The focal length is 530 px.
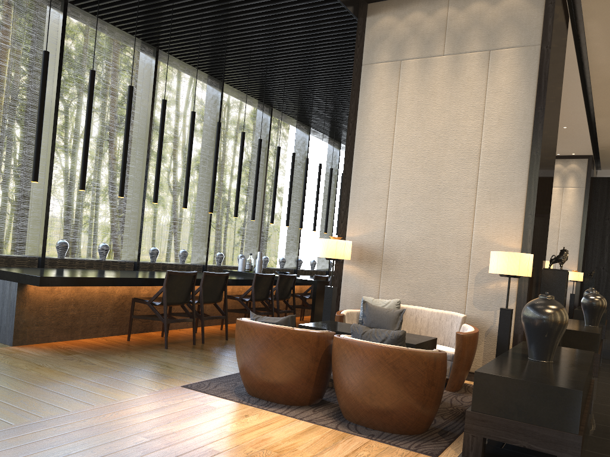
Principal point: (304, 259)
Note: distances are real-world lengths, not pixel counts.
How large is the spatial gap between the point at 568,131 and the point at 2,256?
415 inches

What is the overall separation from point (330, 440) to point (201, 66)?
680 centimetres

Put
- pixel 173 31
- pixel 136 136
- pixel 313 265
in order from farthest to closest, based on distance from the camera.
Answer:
1. pixel 313 265
2. pixel 136 136
3. pixel 173 31

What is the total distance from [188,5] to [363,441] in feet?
17.6

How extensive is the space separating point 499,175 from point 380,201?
129cm

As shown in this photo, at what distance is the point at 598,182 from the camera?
15.3 metres

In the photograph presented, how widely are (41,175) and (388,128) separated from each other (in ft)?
13.8

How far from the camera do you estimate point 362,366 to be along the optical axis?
336 centimetres

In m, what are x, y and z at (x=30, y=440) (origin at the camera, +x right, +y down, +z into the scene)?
(-1.46, 0.96, 2.80)

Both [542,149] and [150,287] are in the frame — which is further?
[150,287]

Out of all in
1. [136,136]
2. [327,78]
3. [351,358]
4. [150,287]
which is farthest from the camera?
[327,78]

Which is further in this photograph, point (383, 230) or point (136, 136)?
point (136, 136)

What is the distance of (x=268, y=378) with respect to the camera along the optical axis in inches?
150

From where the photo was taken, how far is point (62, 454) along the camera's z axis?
2667 millimetres

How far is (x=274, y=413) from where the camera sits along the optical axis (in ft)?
12.1

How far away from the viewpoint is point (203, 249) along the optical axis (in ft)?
29.6

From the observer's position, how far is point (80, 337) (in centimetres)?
562

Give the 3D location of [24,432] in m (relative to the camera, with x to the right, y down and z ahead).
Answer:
(-1.55, 0.95, 2.91)

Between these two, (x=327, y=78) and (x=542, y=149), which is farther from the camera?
(x=327, y=78)

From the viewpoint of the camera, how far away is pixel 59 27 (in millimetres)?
6449

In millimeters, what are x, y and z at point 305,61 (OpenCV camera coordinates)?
(13, -2888, 7678)

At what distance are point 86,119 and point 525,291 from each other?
4.78 metres

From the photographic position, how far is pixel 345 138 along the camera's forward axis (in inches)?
488
